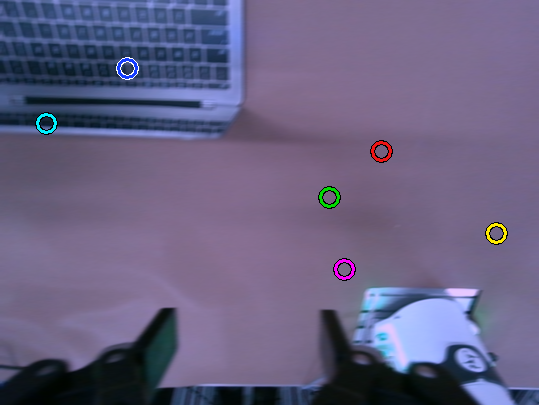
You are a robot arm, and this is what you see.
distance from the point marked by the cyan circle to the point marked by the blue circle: 4.1 inches
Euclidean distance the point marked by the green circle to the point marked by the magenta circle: 5.3 inches
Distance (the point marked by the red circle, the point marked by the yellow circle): 9.5 inches
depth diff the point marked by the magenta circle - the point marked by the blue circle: 6.2 inches
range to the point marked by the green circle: 17.9 inches
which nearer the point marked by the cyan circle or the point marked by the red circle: The point marked by the cyan circle
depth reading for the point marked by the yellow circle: 19.5 inches
